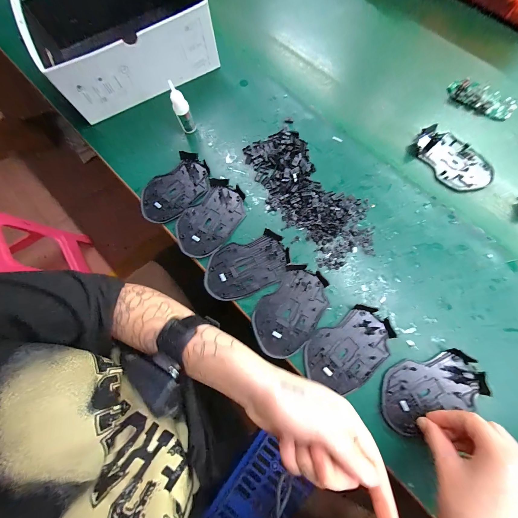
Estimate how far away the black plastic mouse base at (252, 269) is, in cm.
31.8
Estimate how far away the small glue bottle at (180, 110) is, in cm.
34.7
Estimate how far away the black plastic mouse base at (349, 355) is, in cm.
28.3
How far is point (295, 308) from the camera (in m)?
0.294
